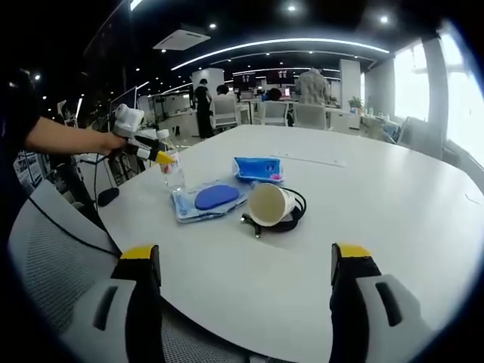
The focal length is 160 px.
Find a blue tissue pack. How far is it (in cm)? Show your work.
Position in the image: (262, 169)
Opposite edges: (234, 169), (282, 170)
Apparent size = √((282 − 234)² + (170 − 169)²) = 48 px
Real size ≈ 13.8 cm
Distance from the camera = focal length × real size ÷ apparent size = 160 × 13.8 ÷ 48 = 46.0 cm
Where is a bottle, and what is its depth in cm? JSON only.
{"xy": [172, 170], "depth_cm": 38.6}
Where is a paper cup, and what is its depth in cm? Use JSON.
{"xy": [271, 203], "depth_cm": 25.7}
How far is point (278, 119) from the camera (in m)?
2.510
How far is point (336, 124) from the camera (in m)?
2.532
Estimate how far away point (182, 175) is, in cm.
41.9
